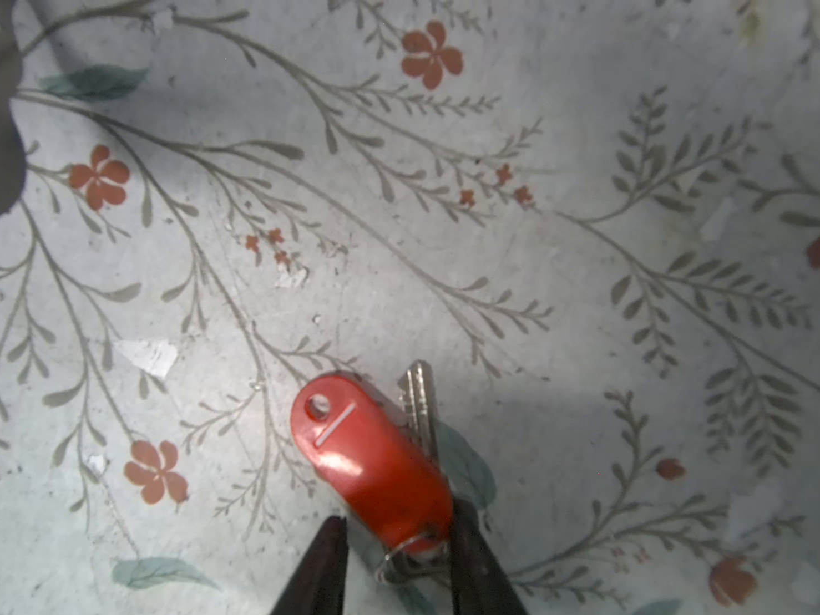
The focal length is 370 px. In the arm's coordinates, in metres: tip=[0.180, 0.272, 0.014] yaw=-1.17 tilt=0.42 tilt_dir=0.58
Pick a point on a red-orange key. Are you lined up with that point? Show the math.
Red-orange key: pixel (383, 477)
Where the gripper would land: (395, 537)
Offset right in the image ~ -0.002 m
Offset up in the image ~ 0.015 m
Image right, in the arm's axes = (cos(yaw), sin(yaw)) = (cos(-1.17), sin(-1.17)) = (0.390, -0.921)
Image up, in the arm's axes = (-sin(yaw), cos(yaw)) = (0.921, 0.390)
Move = offset right * image right + offset up * image up = -0.002 * (0.390, -0.921) + 0.015 * (0.921, 0.390) = (0.013, 0.008) m
New position = tip + move = (0.180, 0.272) + (0.013, 0.008) = (0.193, 0.280) m
Distance to move = sqrt(0.013**2 + 0.008**2) = 0.015 m
Lined up (within 0.02 m)? 0.015 < 0.02, so yes
